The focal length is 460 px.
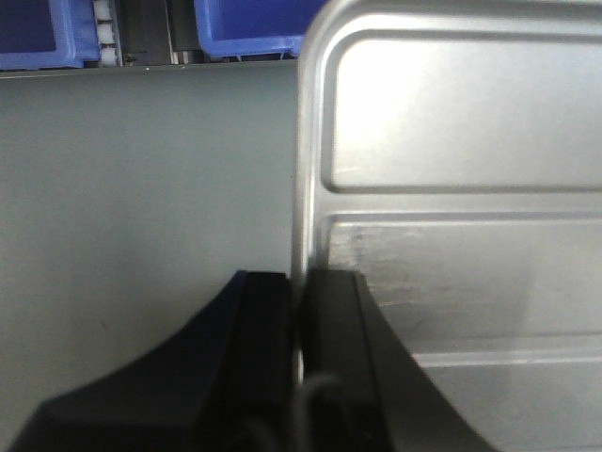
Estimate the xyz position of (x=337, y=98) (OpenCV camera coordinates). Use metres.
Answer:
(0.012, -0.027, 0.116)

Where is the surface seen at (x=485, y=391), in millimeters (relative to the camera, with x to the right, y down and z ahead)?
(62, 59, 149)

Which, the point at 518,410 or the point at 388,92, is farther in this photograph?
the point at 518,410

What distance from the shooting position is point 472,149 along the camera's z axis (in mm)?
126

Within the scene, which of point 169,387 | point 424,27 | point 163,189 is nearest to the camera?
point 169,387

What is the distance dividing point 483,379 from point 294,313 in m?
0.08

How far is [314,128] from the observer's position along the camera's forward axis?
116 millimetres

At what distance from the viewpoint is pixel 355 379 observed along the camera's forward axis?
7.3 centimetres

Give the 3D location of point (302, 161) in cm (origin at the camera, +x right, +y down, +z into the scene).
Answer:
(0.3, -1.1, 11.8)

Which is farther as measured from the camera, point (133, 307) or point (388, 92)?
point (133, 307)

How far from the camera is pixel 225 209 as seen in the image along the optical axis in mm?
926

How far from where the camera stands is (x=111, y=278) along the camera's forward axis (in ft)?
3.04

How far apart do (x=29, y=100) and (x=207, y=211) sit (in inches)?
15.50

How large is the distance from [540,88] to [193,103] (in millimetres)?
836

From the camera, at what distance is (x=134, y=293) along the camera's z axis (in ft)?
3.05

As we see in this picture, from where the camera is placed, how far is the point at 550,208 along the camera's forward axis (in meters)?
0.13

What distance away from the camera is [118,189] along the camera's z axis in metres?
0.91

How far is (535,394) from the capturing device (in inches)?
5.97

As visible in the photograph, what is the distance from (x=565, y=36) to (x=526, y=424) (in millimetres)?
122

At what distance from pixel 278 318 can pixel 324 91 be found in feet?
0.18

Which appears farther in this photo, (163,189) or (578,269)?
(163,189)

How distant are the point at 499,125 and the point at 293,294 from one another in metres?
0.07

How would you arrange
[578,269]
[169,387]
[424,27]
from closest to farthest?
[169,387] < [424,27] < [578,269]
